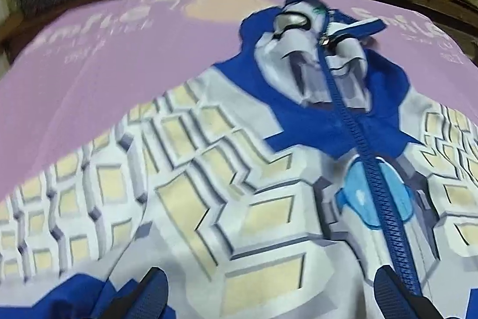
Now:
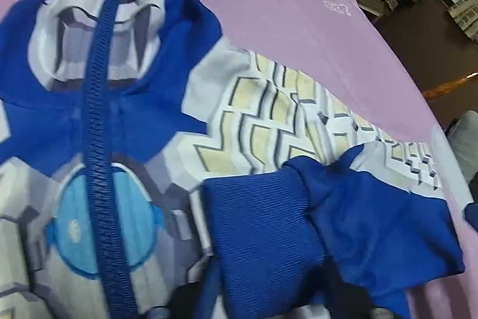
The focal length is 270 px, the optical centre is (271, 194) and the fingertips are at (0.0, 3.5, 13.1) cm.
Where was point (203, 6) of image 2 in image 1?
[389, 61]
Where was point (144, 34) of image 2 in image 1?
[360, 78]
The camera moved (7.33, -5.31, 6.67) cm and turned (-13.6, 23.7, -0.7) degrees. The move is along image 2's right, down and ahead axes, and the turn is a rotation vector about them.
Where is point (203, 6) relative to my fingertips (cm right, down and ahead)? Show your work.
Match in image 1: (389, 61)
Lens distortion: too large to triangulate
Depth: about 15.1 cm
Right of the camera: about -4.8 cm
Down from the camera: about -13.1 cm
Offset = (right, down, depth) - fingertips = (-4.8, -13.1, 15.1) - (0.0, 3.5, 13.1) = (-4.8, -16.6, 2.0) cm
Would closing now pinch that exact spot? no
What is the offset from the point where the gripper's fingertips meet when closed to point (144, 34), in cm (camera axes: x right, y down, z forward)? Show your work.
Match in image 1: (360, 78)
Lens distortion: too large to triangulate
Depth: about 13.3 cm
Right of the camera: about -8.0 cm
Down from the camera: about -9.9 cm
Offset = (right, down, depth) - fingertips = (-8.0, -9.9, 13.3) - (0.0, 3.5, 13.1) = (-8.0, -13.4, 0.2) cm
Would closing now pinch that exact spot? no
